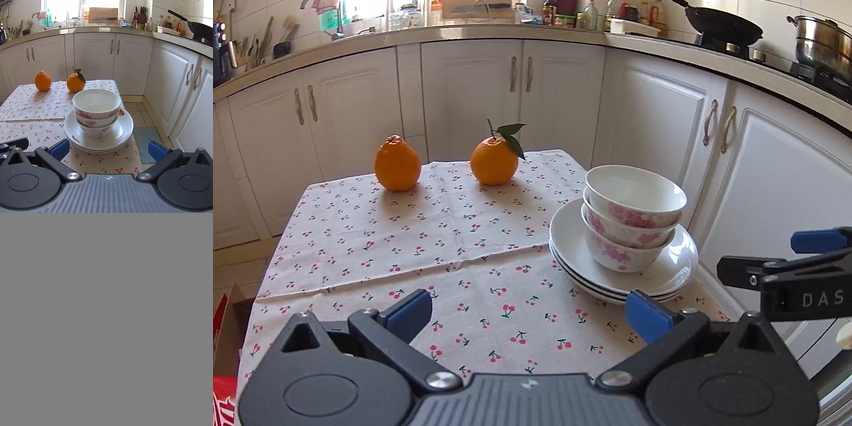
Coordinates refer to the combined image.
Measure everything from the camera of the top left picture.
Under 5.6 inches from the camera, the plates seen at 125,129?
No.

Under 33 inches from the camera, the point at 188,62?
Yes.

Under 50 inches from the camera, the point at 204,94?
Yes.

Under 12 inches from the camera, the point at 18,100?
No.

